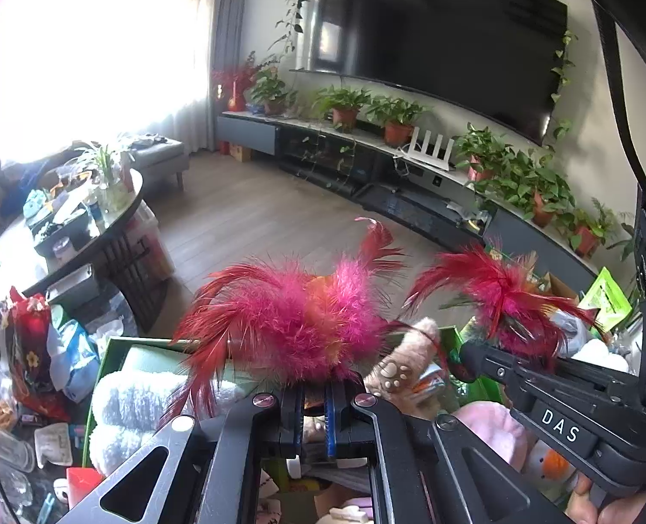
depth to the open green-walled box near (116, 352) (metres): 0.134
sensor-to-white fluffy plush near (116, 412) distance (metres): 0.070
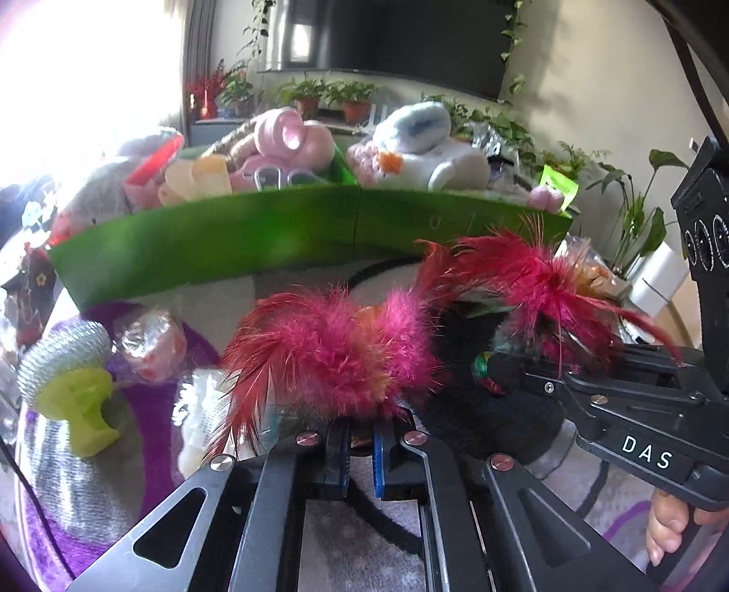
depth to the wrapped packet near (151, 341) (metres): 0.129
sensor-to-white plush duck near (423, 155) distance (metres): 0.242
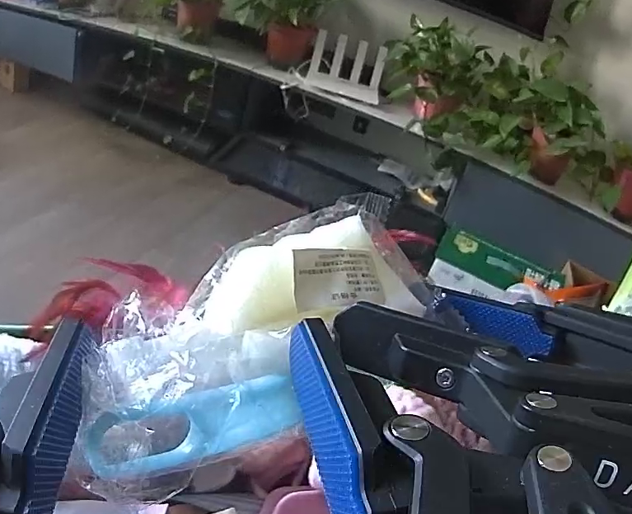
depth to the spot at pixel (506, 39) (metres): 1.332
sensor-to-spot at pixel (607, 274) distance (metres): 1.281
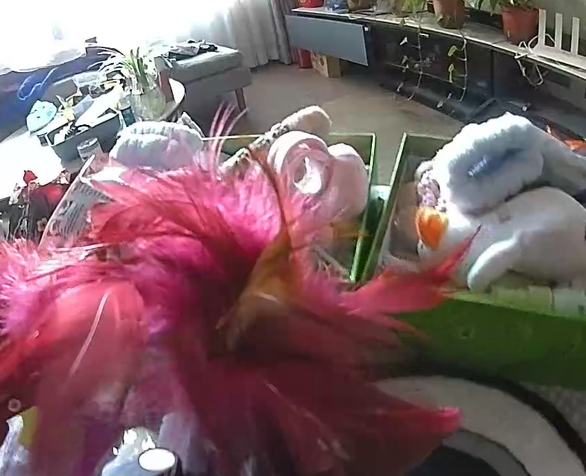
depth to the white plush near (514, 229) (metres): 0.235
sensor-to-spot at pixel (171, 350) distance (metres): 0.092
